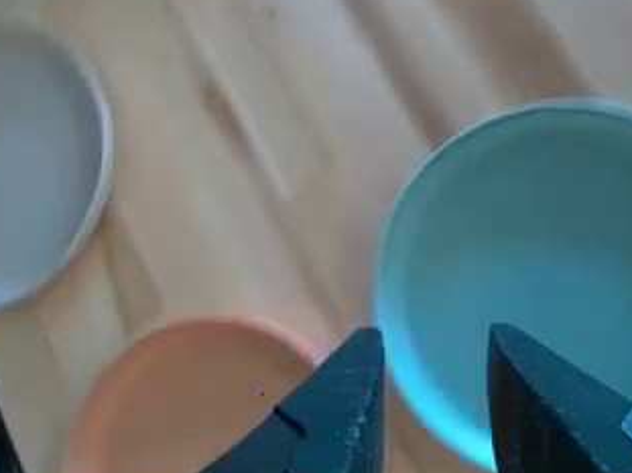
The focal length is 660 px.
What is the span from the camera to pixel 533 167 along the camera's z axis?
33.5cm

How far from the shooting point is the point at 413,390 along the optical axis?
1.098ft

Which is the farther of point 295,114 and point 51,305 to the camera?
point 51,305

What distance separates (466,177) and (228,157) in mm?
145

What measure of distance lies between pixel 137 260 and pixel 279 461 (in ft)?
1.207

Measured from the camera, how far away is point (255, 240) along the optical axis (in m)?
0.390

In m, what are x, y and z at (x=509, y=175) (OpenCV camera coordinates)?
(0.102, -0.032, 0.339)

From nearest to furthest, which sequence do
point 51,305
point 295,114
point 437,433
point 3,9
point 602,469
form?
1. point 602,469
2. point 437,433
3. point 295,114
4. point 51,305
5. point 3,9

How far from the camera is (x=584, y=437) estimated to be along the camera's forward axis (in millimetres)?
65

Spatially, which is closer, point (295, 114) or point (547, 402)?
point (547, 402)

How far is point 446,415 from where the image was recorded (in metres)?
0.333

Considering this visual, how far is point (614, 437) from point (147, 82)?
1.335 feet

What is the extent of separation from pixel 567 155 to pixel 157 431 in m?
0.279

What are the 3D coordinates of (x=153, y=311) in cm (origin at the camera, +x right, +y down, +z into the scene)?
(-9.7, 4.6, 40.7)

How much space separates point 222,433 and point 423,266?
15.0cm

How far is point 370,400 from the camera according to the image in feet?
0.254

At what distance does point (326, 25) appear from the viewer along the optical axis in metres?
0.392

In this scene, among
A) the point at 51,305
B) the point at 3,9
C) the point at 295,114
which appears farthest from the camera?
the point at 3,9

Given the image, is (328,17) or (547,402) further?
(328,17)

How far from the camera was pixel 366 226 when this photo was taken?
36.8cm

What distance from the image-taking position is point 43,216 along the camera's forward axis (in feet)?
1.455

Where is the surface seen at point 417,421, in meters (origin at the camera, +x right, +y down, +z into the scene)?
(0.055, 0.098, 0.345)
